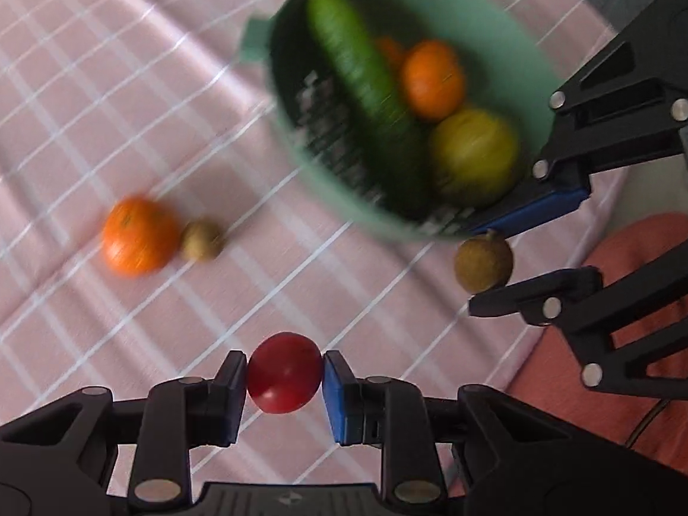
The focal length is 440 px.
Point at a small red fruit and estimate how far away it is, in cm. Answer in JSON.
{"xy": [285, 368], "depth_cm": 14.7}
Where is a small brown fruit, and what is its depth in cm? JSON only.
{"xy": [486, 258], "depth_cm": 15.8}
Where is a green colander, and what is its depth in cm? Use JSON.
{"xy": [410, 6], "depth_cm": 27.1}
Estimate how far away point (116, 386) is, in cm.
24.1
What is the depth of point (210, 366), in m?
0.251
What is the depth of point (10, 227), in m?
0.253
